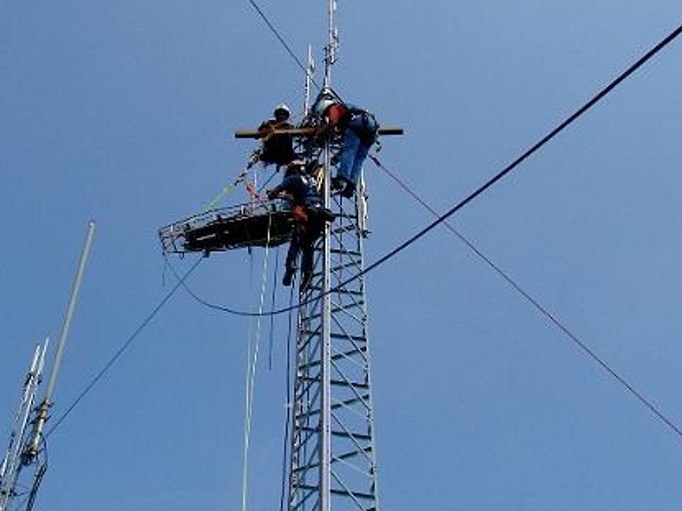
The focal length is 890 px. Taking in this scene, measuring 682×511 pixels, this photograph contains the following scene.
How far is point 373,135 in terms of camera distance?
19287mm

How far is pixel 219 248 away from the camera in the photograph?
21730mm

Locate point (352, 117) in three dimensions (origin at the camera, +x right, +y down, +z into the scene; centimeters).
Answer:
(25, -298, 1912)

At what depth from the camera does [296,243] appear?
756 inches

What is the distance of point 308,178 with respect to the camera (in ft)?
64.7

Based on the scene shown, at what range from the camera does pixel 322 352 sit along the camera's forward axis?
53.5 ft

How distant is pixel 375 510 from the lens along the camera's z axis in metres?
16.1

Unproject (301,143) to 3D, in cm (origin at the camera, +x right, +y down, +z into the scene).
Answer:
(-92, -261, 2058)

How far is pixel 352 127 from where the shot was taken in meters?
19.1

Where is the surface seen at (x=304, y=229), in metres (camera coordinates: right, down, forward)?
(-0.77, -0.56, 18.84)

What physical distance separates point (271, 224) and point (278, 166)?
1427 millimetres

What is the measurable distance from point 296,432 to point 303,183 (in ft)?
17.9

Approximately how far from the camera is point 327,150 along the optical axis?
19.5 meters

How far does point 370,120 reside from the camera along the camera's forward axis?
1916 centimetres
